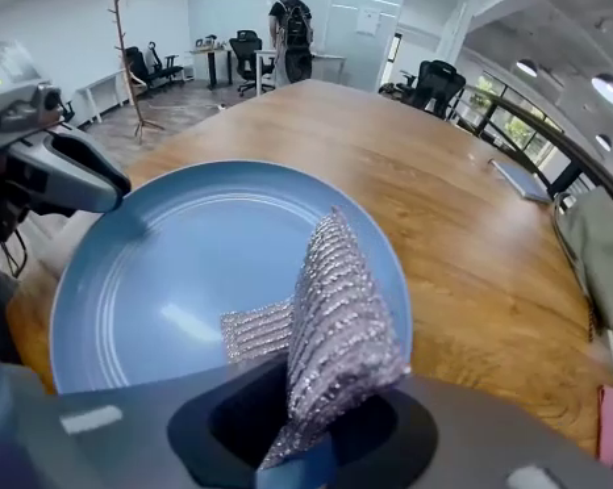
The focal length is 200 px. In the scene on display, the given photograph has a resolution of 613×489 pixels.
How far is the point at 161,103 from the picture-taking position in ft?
8.532

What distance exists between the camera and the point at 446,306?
153mm

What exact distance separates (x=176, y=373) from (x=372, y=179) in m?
0.286

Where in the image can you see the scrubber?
[332, 316]

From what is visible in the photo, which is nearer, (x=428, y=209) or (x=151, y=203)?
(x=151, y=203)

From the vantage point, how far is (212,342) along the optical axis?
0.116 meters

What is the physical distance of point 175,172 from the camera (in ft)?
0.543

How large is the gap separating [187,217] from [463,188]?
40.7 centimetres

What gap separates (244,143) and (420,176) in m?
0.274

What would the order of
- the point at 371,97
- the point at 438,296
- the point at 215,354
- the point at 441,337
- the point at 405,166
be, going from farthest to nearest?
the point at 371,97, the point at 405,166, the point at 438,296, the point at 441,337, the point at 215,354

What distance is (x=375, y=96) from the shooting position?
0.603 meters

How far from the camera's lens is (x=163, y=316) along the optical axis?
0.392 ft

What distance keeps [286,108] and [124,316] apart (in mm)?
461

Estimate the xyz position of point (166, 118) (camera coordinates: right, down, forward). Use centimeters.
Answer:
(-191.1, -176.3, 217.0)

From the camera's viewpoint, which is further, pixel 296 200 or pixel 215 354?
pixel 296 200

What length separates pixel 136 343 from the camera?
0.103m

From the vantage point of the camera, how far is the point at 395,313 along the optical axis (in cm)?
11.8

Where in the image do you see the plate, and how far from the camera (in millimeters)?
[174, 276], 139 millimeters

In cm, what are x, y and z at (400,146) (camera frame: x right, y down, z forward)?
(17.9, -18.9, 34.3)
